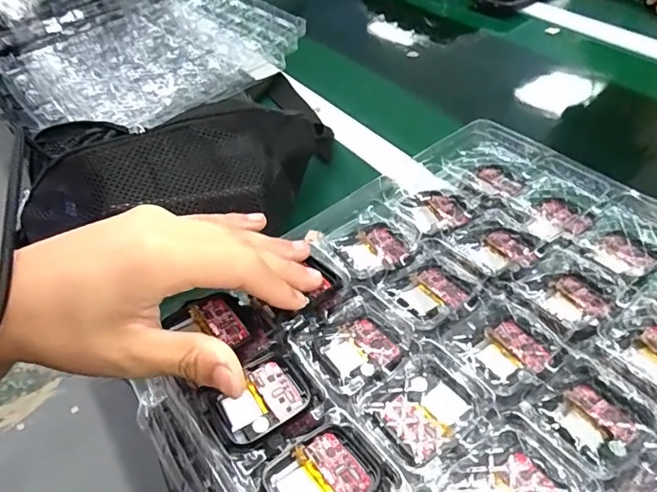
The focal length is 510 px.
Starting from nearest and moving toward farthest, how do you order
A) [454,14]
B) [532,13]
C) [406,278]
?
[406,278] → [532,13] → [454,14]

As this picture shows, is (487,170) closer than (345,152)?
Yes

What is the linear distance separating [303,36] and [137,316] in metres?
0.527

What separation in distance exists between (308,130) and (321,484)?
1.181 feet

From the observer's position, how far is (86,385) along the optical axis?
116.5 centimetres

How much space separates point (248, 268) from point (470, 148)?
0.208m

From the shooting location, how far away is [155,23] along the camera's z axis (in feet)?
2.322

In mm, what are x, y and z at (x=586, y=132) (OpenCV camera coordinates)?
(518, -226, 1058)

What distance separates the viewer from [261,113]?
45.8 centimetres

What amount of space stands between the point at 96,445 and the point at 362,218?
0.995m

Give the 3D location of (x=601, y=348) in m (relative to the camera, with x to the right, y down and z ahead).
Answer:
(0.130, 0.049, 0.246)

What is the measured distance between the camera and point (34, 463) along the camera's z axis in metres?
1.028

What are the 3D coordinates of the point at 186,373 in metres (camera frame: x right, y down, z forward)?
(-0.064, 0.057, 0.225)

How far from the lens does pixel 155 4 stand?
0.742 metres

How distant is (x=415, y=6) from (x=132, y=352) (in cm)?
93.2

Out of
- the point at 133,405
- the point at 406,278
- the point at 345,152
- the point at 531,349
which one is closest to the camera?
the point at 531,349

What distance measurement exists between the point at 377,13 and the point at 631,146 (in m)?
0.587

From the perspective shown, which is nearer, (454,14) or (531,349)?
(531,349)

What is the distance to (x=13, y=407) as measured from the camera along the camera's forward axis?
3.696ft

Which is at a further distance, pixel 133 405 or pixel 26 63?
pixel 133 405

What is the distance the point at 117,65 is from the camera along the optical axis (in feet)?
2.142

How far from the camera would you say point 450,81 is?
1.196 metres

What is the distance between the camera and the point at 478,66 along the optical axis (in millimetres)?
1124
